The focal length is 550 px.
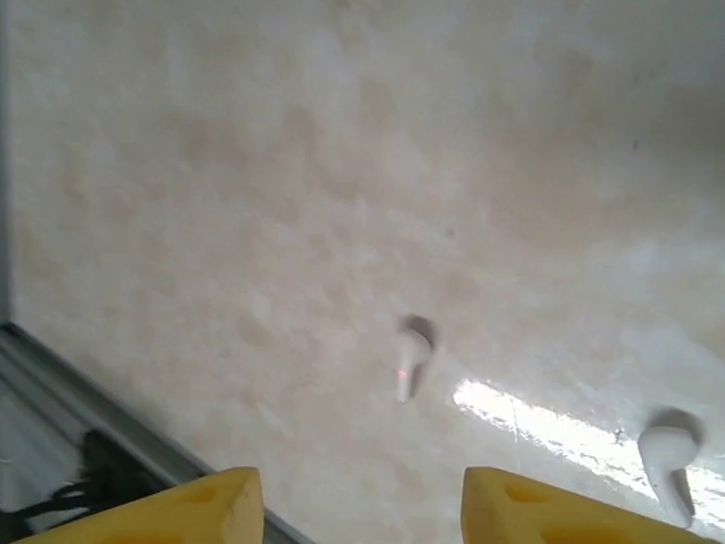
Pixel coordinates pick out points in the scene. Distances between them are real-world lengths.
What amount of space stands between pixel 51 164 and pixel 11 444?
0.312 meters

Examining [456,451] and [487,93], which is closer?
[487,93]

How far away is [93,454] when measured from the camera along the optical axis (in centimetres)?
41.3

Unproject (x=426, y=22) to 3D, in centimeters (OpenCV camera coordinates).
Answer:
(2.4, -9.5, 21.1)

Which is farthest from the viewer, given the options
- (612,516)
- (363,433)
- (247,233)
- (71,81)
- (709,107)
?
(71,81)

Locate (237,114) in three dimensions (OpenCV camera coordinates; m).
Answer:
(-0.065, -0.081, 0.283)

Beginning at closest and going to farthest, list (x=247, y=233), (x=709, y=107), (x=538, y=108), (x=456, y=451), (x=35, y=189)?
1. (x=709, y=107)
2. (x=538, y=108)
3. (x=456, y=451)
4. (x=247, y=233)
5. (x=35, y=189)

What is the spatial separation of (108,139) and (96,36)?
0.067 metres

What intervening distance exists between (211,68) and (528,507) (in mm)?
279

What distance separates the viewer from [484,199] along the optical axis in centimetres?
20.4

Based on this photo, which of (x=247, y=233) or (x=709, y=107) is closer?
(x=709, y=107)

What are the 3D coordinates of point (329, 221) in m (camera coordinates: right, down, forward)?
(-0.015, -0.023, 0.252)

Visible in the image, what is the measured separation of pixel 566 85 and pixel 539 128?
0.051ft

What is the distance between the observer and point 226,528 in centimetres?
7.1

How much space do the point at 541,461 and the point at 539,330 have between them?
4.9 cm

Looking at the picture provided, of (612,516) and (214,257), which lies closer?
(612,516)

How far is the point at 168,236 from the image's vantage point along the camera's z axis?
1.096 feet

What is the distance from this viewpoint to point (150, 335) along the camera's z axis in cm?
35.9

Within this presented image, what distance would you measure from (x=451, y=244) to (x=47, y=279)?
0.379 meters

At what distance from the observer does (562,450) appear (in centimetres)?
19.5

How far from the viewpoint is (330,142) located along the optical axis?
0.247 meters

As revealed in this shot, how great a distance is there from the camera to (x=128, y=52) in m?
0.340

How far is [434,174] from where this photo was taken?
0.709 feet
